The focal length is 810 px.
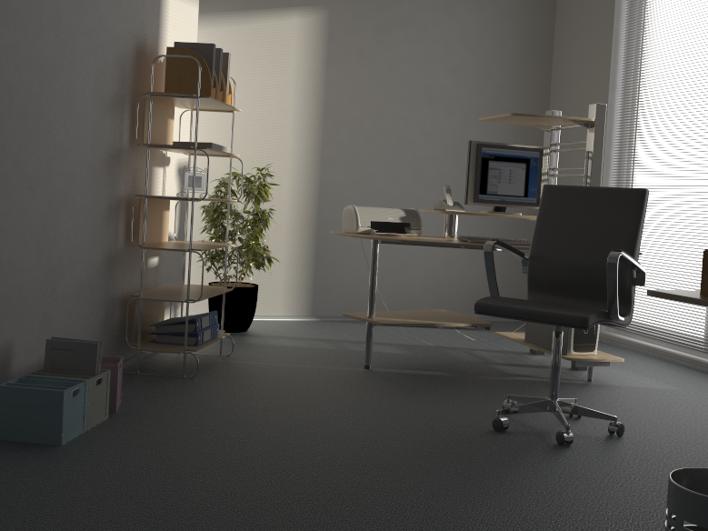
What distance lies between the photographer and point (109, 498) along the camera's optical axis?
95.3 inches

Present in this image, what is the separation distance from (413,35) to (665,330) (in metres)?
2.87

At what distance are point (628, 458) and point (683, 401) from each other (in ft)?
3.89

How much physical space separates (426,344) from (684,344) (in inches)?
65.5

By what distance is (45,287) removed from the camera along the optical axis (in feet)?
11.0

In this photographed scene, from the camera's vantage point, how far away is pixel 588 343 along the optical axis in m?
4.43

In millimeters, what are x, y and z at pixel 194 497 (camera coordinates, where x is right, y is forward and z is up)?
(-477, 2460, -693)

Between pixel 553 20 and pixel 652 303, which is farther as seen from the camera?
pixel 553 20

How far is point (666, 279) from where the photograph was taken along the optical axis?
550 centimetres

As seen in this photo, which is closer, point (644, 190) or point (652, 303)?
point (644, 190)

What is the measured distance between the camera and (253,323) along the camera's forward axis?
229 inches

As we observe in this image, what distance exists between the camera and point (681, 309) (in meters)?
5.36

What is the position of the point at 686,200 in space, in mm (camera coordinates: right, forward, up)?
(2236, 5326, 436)

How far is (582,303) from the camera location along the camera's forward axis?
11.6 feet

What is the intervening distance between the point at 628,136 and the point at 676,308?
134 centimetres

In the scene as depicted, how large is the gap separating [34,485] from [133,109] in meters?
2.13

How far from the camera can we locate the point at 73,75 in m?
3.44

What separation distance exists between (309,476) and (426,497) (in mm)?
400

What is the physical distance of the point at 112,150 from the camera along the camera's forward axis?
387cm

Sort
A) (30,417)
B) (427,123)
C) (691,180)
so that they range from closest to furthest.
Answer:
(30,417) < (691,180) < (427,123)

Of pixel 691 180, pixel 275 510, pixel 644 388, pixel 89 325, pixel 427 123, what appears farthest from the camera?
pixel 427 123

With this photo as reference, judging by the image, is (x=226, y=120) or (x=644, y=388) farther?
(x=226, y=120)

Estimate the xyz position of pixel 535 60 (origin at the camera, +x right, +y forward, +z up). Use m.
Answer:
(1.50, 6.53, 1.69)
